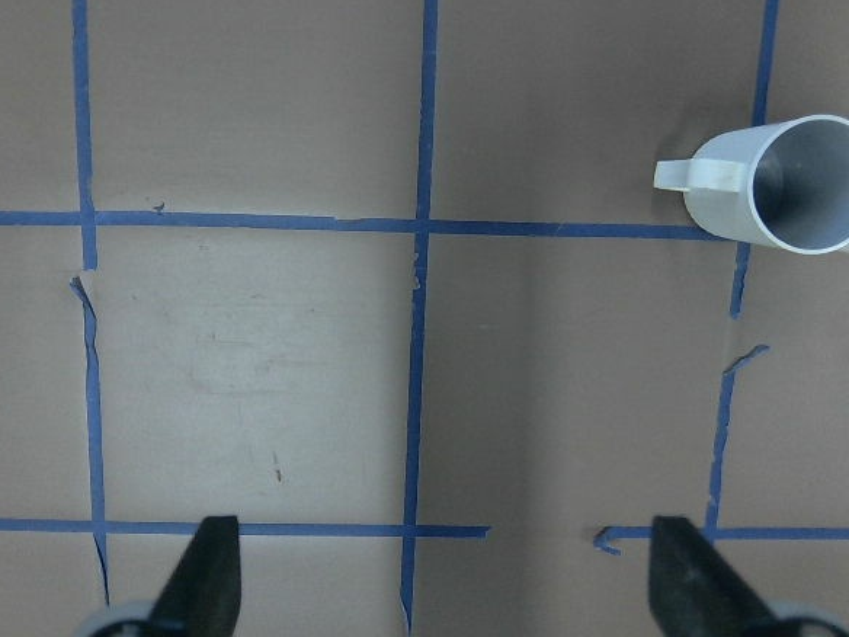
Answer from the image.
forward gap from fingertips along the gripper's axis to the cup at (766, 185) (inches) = 13.6
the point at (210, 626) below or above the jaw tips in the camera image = below
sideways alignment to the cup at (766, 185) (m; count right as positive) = +0.261
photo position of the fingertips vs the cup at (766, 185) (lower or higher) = lower
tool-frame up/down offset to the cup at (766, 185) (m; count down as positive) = -0.096
